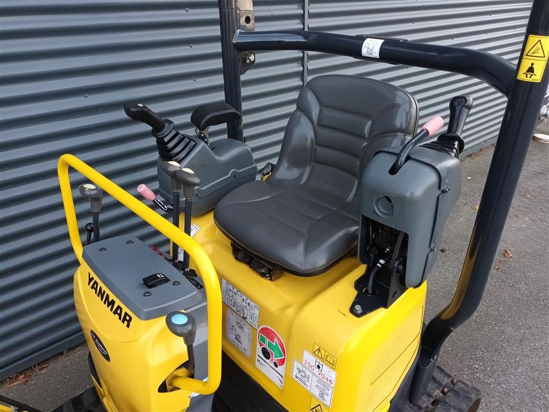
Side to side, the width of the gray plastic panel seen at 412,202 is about 0.23 m.
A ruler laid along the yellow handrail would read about 0.61 m.
